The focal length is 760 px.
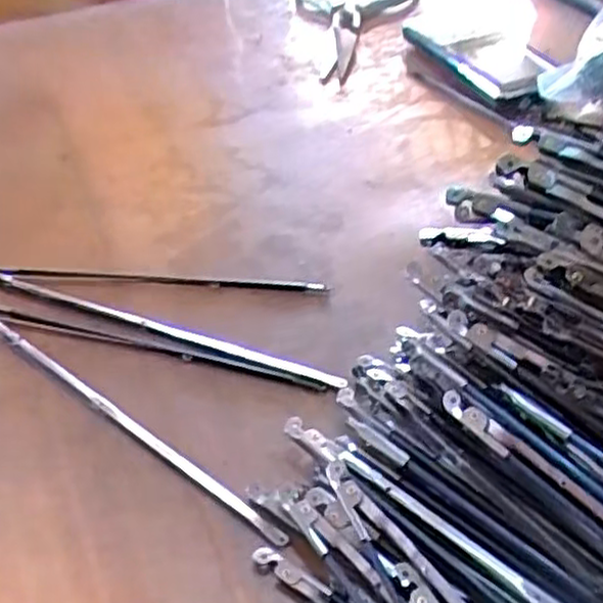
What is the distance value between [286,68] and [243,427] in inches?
11.83

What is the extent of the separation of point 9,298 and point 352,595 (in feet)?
0.687

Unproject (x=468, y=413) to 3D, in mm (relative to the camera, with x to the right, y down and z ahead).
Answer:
(53, 36, 242)

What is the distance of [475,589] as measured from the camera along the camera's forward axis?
22.3 cm

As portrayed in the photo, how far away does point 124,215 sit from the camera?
386 mm

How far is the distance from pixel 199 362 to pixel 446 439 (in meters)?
0.111

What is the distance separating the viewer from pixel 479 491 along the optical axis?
0.238 meters

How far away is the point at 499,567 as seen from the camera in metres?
0.225

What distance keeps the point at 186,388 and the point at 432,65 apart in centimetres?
30.0

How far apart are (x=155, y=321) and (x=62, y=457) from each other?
72mm

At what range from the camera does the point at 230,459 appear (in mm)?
280

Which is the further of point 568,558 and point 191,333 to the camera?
point 191,333

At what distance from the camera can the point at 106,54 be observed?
563 millimetres

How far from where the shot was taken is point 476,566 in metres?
0.228

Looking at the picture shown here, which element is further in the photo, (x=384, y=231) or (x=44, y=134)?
(x=44, y=134)

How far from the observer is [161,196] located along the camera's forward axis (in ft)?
1.298

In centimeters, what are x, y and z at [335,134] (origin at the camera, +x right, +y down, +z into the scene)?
(2.0, -9.7, 44.1)

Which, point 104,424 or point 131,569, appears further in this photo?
point 104,424

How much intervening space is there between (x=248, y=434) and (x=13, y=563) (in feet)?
0.294

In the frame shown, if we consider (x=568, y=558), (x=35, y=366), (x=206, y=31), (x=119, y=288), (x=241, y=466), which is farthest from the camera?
(x=206, y=31)

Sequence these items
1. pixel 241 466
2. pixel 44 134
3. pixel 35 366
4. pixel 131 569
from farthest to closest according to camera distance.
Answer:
1. pixel 44 134
2. pixel 35 366
3. pixel 241 466
4. pixel 131 569

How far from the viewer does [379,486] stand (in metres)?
0.249

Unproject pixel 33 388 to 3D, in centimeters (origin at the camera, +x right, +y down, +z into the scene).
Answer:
(-10.8, 3.5, 30.8)
